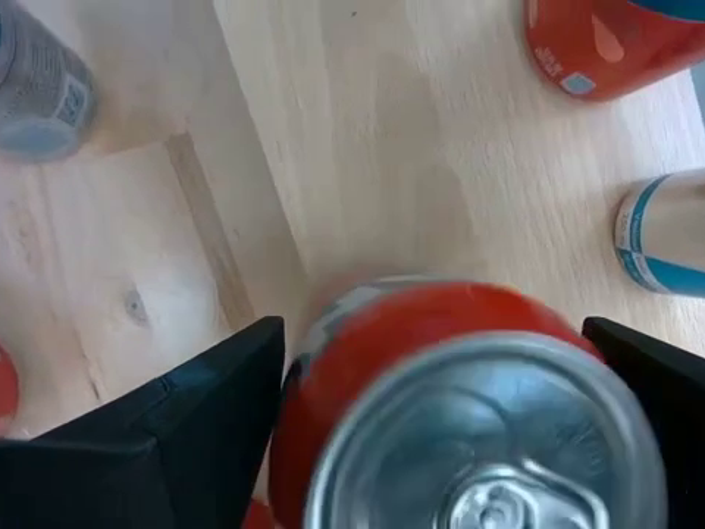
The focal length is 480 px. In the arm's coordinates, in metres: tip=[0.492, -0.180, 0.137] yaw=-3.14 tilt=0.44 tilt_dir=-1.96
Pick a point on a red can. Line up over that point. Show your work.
Red can: at (464, 420)
Going straight down, the gripper lands at: (447, 340)
Error right in the picture ≈ -0.008 m, after correcting for the viewing angle (in raw pixels, the point is right of the landing spot)
Error up in the picture ≈ -0.006 m
Picture right, in the arm's axes = (cos(yaw), sin(yaw)) = (cos(-3.14), sin(-3.14)) = (-1.000, -0.002)
Picture up, in the arm's axes = (-sin(yaw), cos(yaw)) = (0.002, -1.000)
Move = error right · picture right + error up · picture up = -0.008 · (-1.000, -0.002) + (-0.006) · (0.002, -1.000) = (0.008, 0.006) m
New position = tip + move = (0.492, -0.180) + (0.008, 0.006) = (0.500, -0.174) m
Length of the move = √(0.008² + 0.006²) = 0.010 m
Lined up already (within 0.02 m)? 0.010 < 0.02, so yes
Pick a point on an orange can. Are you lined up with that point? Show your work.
Orange can: at (607, 44)
Going straight down, the gripper lands at: (447, 340)
Error right in the picture ≈ 0.067 m
Error up in the picture ≈ 0.093 m
Picture right, in the arm's axes = (cos(yaw), sin(yaw)) = (cos(-3.14), sin(-3.14)) = (-1.000, -0.002)
Picture up, in the arm's axes = (-sin(yaw), cos(yaw)) = (0.002, -1.000)
Move = error right · picture right + error up · picture up = 0.067 · (-1.000, -0.002) + 0.093 · (0.002, -1.000) = (-0.067, -0.093) m
New position = tip + move = (0.492, -0.180) + (-0.067, -0.093) = (0.425, -0.273) m
Length of the move = √((-0.067)² + (-0.093)²) = 0.115 m
Lined up (within 0.02 m)? 0.115 ≥ 0.02, so no
